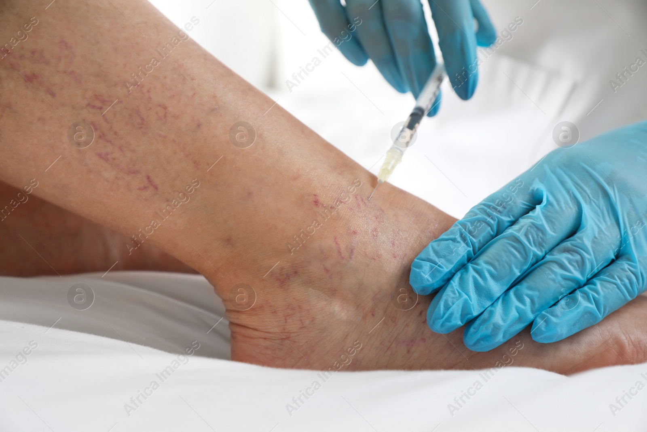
1. Relative to the camera, is the surface at column 477, row 362 farther off than the syringe barrel at column 431, row 88? Yes or no?
No.
2. Could you figure out which of the surface at column 307, row 186 and the surface at column 542, row 63 is farther away?
The surface at column 542, row 63.
3. If I'm looking through this camera, how far away is the surface at column 259, row 211?
0.202 m.
4. The surface at column 477, row 362 from the surface at column 259, row 211, distance?
0.097 m.
